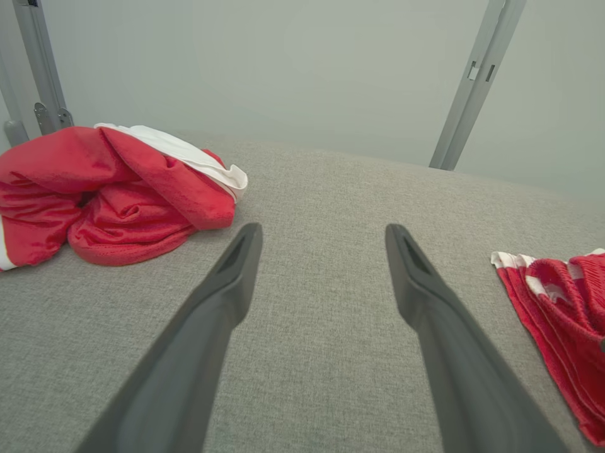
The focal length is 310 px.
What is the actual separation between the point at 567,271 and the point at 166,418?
0.951ft

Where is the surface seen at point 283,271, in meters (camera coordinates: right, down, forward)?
(-0.014, 0.035, 0.242)

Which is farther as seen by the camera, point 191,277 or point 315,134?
point 315,134

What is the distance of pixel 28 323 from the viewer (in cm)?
18.8

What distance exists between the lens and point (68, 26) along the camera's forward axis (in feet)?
1.99

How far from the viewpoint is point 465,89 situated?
0.62 metres

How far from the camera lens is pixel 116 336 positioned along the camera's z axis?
0.626 feet

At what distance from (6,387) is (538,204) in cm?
54.4

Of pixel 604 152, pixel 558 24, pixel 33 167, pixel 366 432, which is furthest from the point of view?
pixel 604 152

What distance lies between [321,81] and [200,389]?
0.67 metres

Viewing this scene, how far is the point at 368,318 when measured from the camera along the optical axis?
8.73 inches

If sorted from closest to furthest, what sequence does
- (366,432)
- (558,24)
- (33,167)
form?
(366,432)
(33,167)
(558,24)

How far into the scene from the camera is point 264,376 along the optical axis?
0.610ft

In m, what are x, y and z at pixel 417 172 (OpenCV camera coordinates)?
(0.160, -0.075, 0.416)

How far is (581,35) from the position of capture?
0.54m

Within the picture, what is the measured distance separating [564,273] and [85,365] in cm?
33.3

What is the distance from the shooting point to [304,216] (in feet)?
0.96

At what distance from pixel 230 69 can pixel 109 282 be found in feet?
1.83

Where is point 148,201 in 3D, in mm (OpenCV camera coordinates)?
(-112, -19, 227)

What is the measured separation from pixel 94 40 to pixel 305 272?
0.71 metres

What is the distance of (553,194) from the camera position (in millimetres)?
428

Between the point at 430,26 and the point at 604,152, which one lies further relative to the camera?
the point at 604,152

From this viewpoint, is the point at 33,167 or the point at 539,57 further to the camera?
the point at 539,57
